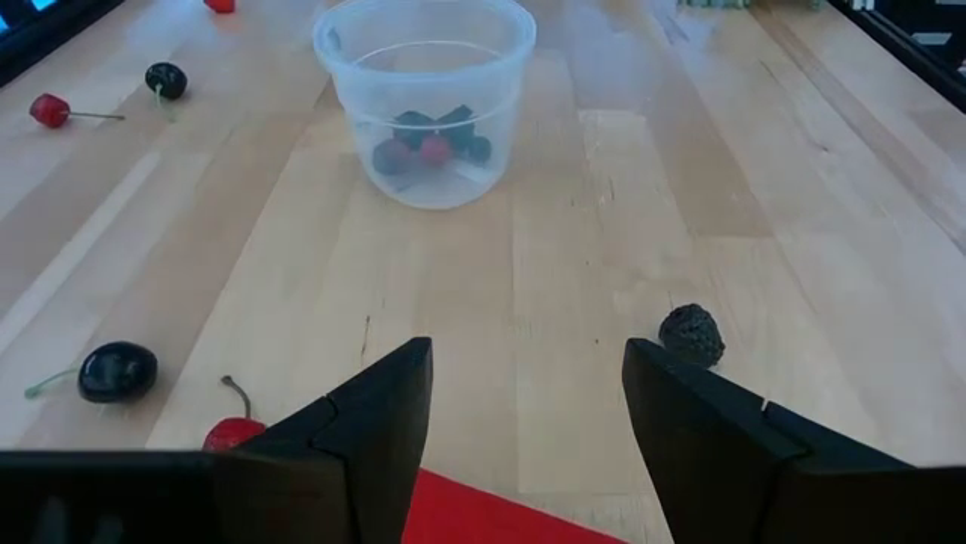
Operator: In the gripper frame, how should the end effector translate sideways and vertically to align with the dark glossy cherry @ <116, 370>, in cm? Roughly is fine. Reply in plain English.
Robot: The sideways and vertical offset from the gripper's axis to the dark glossy cherry @ <116, 370> is 15 cm left and 4 cm down.
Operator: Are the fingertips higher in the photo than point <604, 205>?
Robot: No.
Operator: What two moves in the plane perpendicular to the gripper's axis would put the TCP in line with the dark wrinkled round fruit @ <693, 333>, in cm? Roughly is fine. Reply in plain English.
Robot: To line the gripper up with the dark wrinkled round fruit @ <693, 333> in its own frame, it should move 7 cm right and 3 cm down.
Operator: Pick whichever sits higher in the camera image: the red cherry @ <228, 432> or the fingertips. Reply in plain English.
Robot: In the camera image, the fingertips appear higher than the red cherry @ <228, 432>.
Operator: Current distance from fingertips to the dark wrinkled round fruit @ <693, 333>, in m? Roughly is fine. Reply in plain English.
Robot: Straight-line range from the fingertips to the dark wrinkled round fruit @ <693, 333>: 0.12 m.
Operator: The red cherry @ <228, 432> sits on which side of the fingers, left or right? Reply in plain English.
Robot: For alignment with the red cherry @ <228, 432>, the direction of travel is left.
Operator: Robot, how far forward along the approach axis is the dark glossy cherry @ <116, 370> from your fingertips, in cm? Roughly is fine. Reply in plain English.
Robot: The fingertips would draw even with the dark glossy cherry @ <116, 370> after a forward move of 6 cm.
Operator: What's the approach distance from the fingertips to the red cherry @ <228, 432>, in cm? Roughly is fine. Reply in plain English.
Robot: The along-axis distance from the fingertips to the red cherry @ <228, 432> works out to 4 cm.
